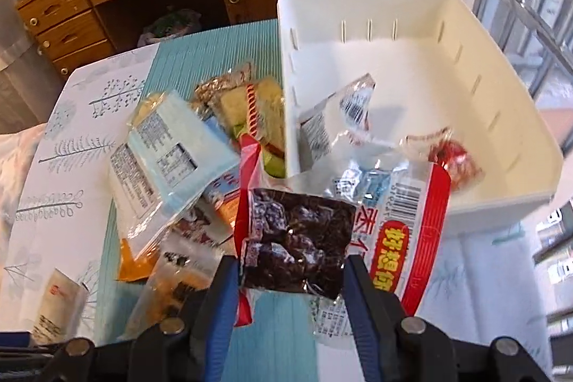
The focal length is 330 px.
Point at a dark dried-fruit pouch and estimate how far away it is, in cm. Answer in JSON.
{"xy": [298, 242], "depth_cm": 11.9}
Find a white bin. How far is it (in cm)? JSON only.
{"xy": [491, 110], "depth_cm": 32.0}
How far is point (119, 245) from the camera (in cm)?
31.5
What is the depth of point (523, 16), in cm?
37.9
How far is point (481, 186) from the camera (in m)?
0.305
